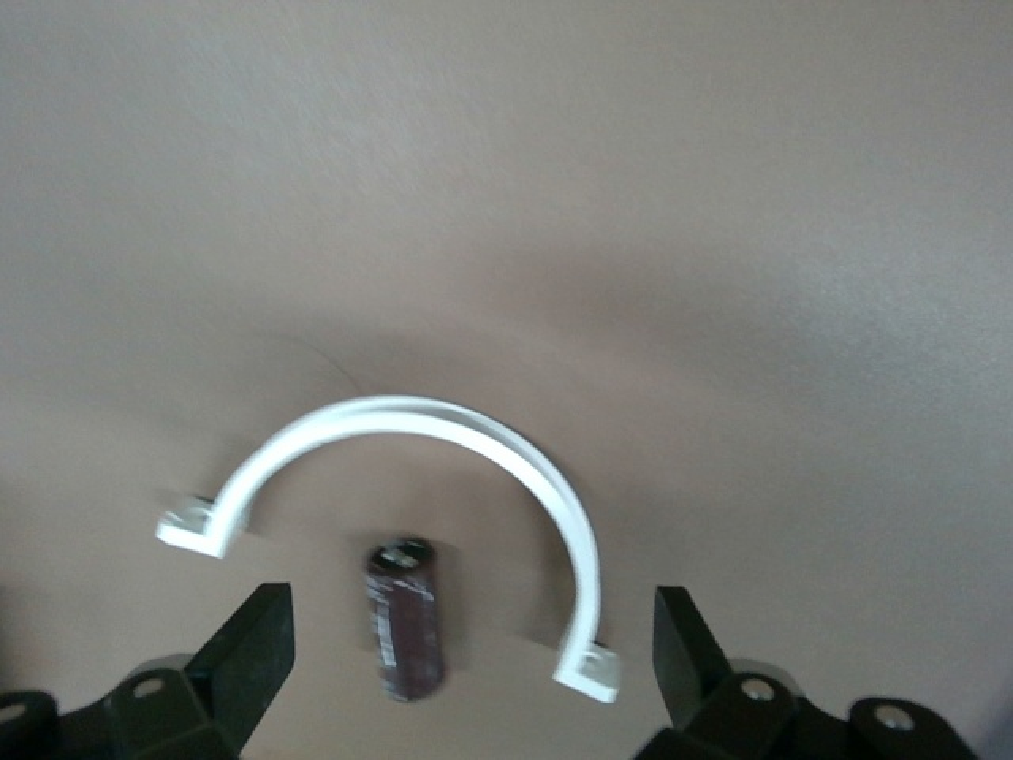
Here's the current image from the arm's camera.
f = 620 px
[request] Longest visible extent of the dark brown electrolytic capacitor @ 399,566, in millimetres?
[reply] About 67 mm.
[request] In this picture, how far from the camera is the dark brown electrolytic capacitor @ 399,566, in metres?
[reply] About 0.249 m.
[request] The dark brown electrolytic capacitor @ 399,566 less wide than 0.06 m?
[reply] Yes.
